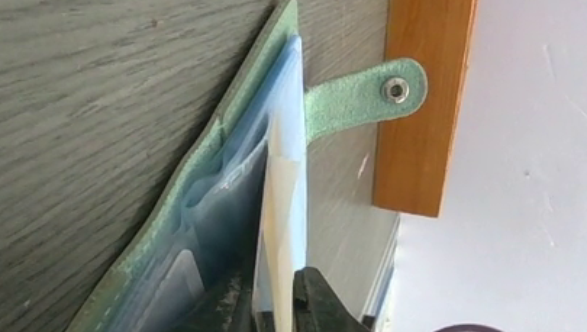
viewer distance to the spot at (508, 89): 65.2 cm.
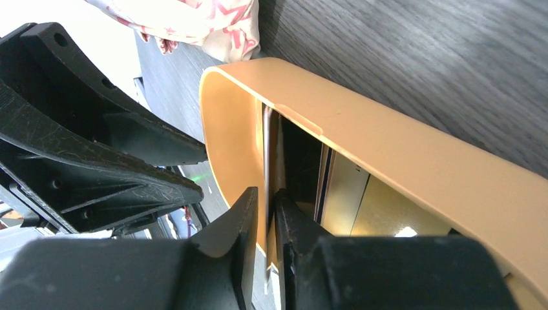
viewer distance to the spot at (301, 197): 14.6 cm.
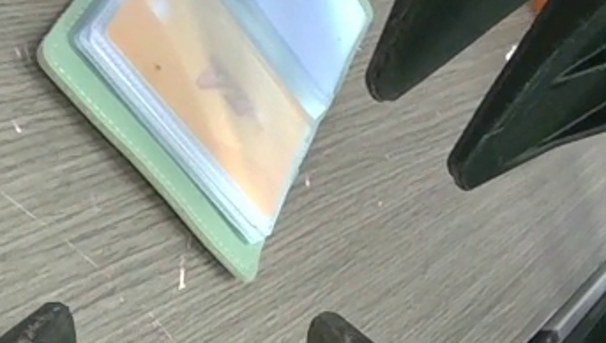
viewer distance to the spot at (278, 266): 28.1 cm.
